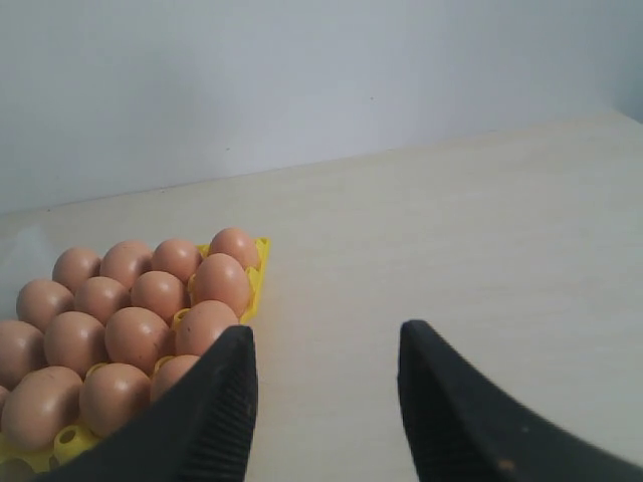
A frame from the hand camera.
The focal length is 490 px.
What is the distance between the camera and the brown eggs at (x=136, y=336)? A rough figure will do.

33 centimetres

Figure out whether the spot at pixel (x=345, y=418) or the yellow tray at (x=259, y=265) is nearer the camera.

the spot at pixel (x=345, y=418)

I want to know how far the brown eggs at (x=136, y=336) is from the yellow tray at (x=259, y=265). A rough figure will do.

13 centimetres

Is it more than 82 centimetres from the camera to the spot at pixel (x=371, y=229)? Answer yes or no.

no

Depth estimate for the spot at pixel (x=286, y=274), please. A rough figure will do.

48 centimetres

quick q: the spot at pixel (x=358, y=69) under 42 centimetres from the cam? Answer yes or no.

no

